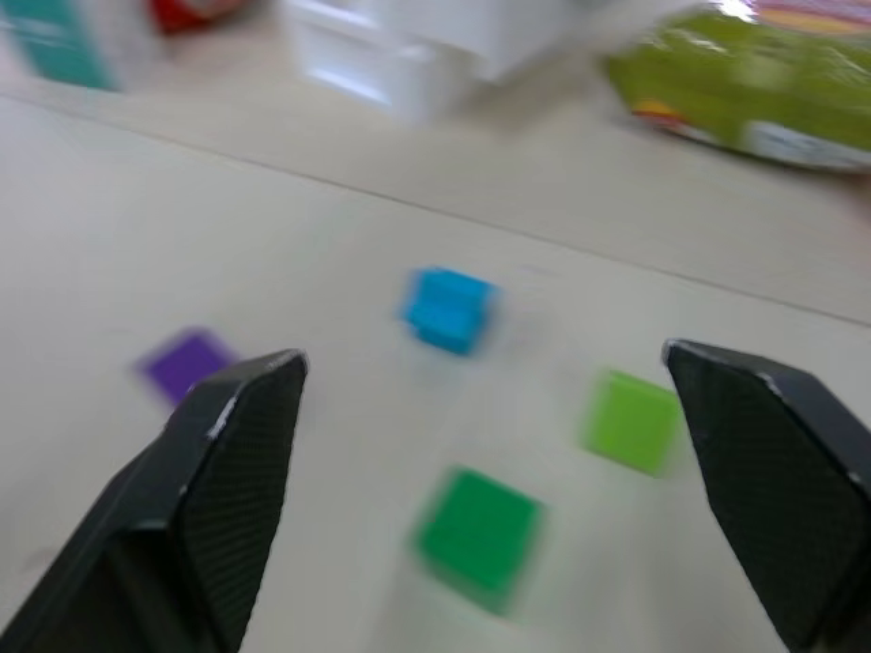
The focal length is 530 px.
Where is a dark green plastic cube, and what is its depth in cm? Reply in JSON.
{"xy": [477, 531], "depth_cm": 14.8}
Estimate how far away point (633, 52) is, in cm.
31.2
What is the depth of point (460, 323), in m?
0.204
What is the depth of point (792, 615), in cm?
6.7
